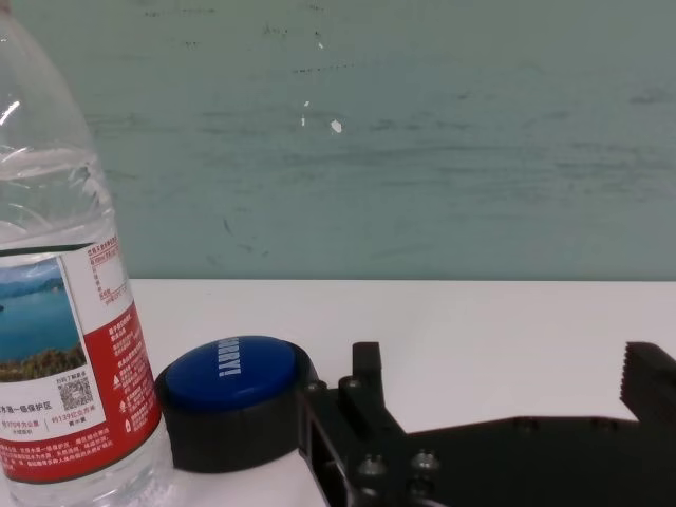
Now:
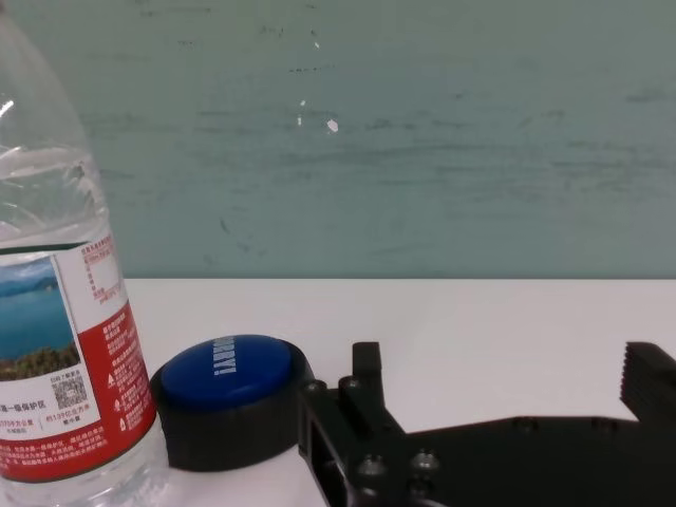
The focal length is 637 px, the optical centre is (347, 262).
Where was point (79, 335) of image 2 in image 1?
[85, 336]
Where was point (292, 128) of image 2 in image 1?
[295, 129]
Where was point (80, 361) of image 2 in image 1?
[86, 362]
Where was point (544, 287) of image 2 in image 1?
[548, 289]
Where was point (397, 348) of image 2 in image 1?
[401, 349]
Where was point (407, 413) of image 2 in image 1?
[408, 414]
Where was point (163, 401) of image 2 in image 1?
[168, 403]
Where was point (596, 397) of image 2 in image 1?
[596, 398]
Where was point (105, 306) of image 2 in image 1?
[110, 307]
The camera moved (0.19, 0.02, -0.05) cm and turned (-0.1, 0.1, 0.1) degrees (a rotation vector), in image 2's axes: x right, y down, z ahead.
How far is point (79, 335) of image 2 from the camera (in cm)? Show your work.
In image 1: (85, 336)
Lens distortion: small
Corrected for the turn = (85, 336) rotated by (0.1, -0.1, -0.1) degrees = (84, 335)
Parallax in x = 84 − 79 = 5 px, too small to triangulate
Depth ≈ 23.0 cm
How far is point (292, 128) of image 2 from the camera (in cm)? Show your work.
In image 1: (295, 129)
Lens distortion: small
Corrected for the turn = (295, 129) rotated by (0.1, -0.1, -0.1) degrees = (294, 128)
Parallax in x = 294 − 292 = 2 px, too small to triangulate
Depth ≈ 49.1 cm
